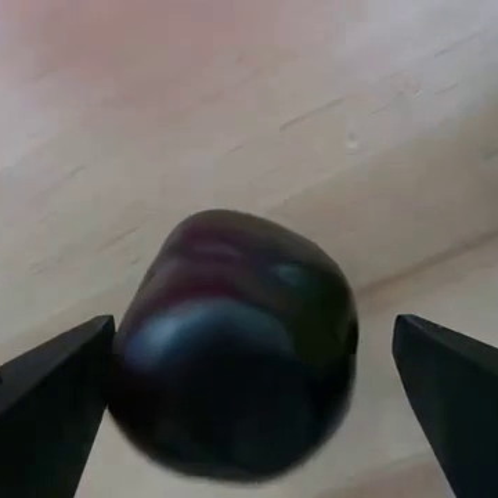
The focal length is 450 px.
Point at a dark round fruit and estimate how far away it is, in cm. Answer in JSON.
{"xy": [234, 363], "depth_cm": 7.7}
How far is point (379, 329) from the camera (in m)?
0.127
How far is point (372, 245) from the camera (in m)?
0.121
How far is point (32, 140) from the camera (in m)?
0.125
